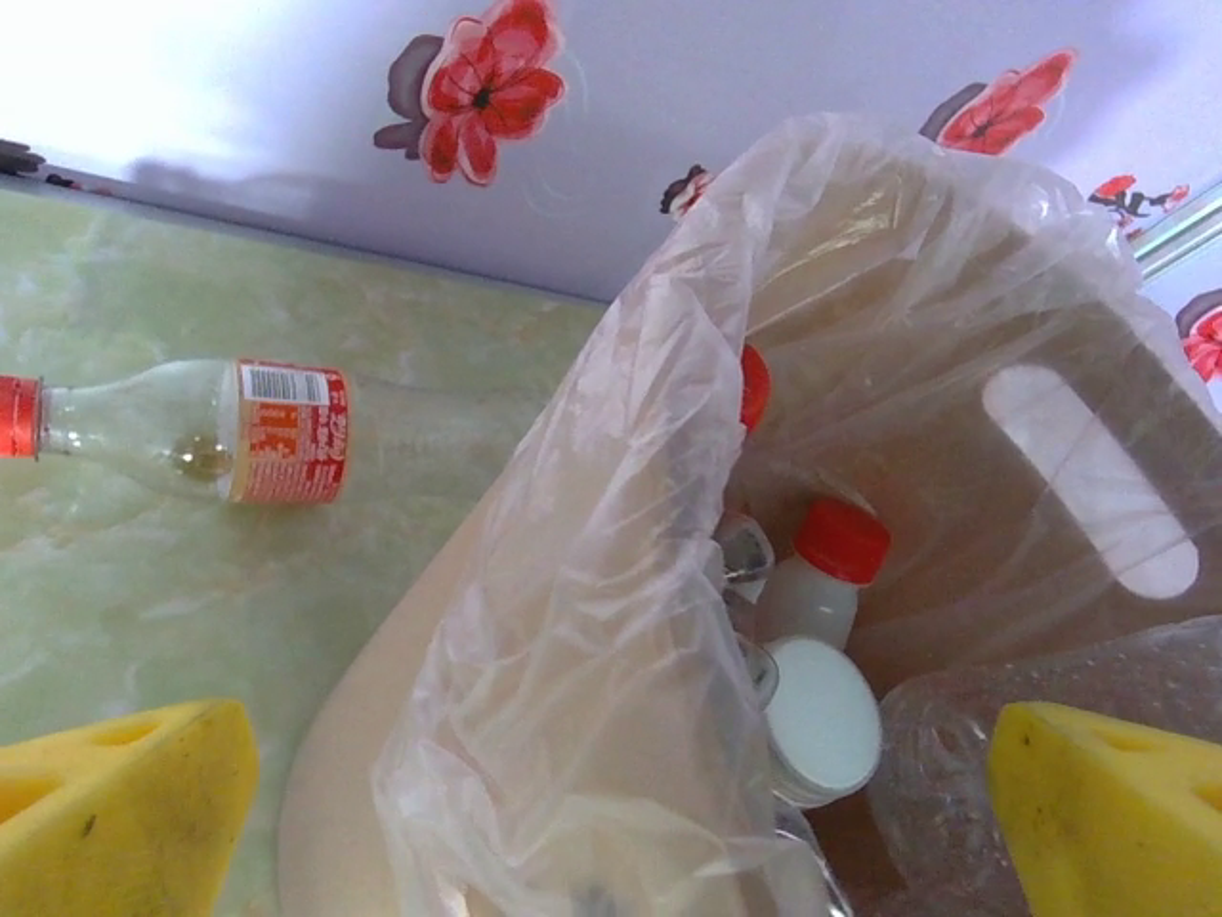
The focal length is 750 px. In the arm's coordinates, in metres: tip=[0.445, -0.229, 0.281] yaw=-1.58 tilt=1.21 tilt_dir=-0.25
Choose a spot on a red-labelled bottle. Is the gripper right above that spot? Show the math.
Red-labelled bottle: at (212, 434)
Going straight down, the gripper lands at: (240, 883)
Error right in the picture ~ -0.064 m
Error up in the picture ~ 0.153 m
Picture right, in the arm's axes = (cos(yaw), sin(yaw)) = (cos(-1.58), sin(-1.58)) = (-0.009, -1.000)
Picture up, in the arm's axes = (-sin(yaw), cos(yaw)) = (1.000, -0.009)
Move = error right * picture right + error up * picture up = -0.064 * (-0.009, -1.000) + 0.153 * (1.000, -0.009) = (0.154, 0.063) m
Goal = tip + move = (0.445, -0.229) + (0.154, 0.063) = (0.599, -0.166) m
Length of the move = sqrt(0.154**2 + 0.063**2) = 0.166 m
Lined up (within 0.02 m)? 0.166 >= 0.02, so no
